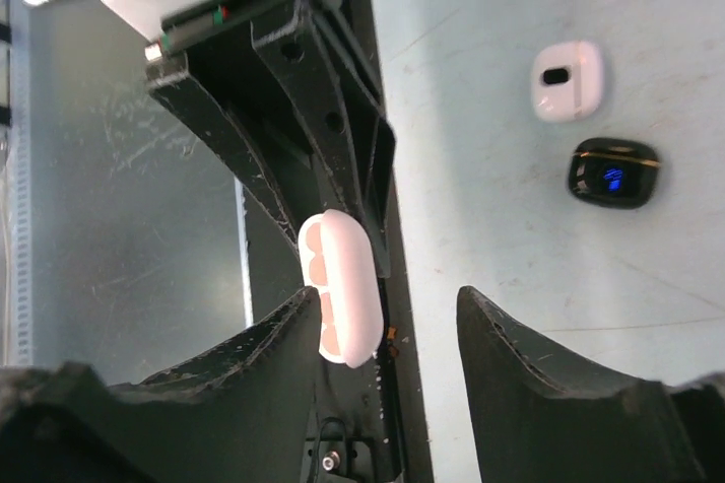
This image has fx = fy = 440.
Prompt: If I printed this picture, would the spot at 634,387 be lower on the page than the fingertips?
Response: yes

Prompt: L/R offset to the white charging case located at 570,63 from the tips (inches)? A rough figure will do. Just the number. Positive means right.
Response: 5

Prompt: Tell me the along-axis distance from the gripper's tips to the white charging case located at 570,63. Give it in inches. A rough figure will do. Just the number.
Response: 8

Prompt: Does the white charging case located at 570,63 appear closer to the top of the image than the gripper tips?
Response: yes

